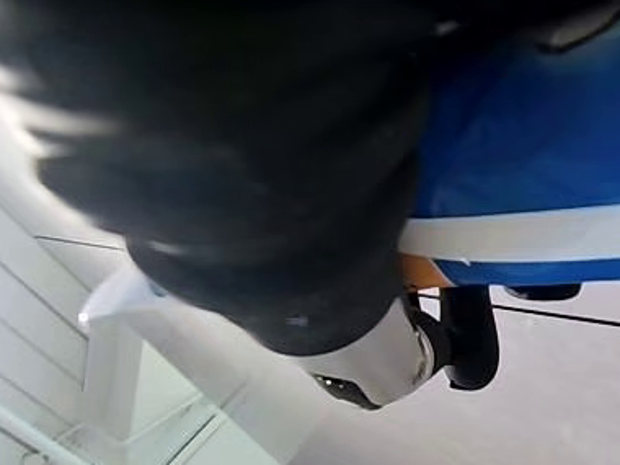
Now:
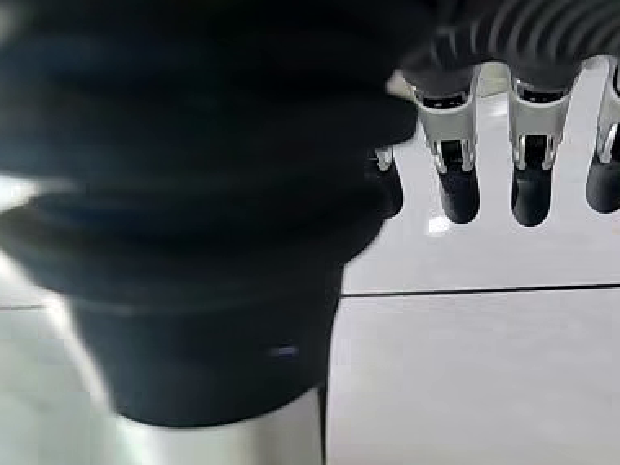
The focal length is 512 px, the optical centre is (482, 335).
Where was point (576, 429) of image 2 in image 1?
[597, 455]
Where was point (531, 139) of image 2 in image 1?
moved
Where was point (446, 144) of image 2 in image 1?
moved
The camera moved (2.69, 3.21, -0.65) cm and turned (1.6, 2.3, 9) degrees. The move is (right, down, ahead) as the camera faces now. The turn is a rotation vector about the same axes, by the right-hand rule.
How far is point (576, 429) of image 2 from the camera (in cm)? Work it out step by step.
In image 1: (597, 455)
Lens distortion: small
Without the rotation = (597, 455) rotated by (-1.6, -2.3, -9) degrees = (595, 451)
Disparity in y = 451 − 429 = 22 px
Pixels from centre = 451 − 335 = 116 px
Depth = (focal length × move down − pixels from centre × move ahead) / disparity = (512 × 3.21 − 116 × (-0.65)) / 22 = (1643.52 − (-75.4)) / 22 = 1718.92 / 22 = 78.1 cm
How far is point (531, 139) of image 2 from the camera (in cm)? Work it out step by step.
In image 1: it moved, so can't triangulate
Depth by eye ≈ 18.0 cm
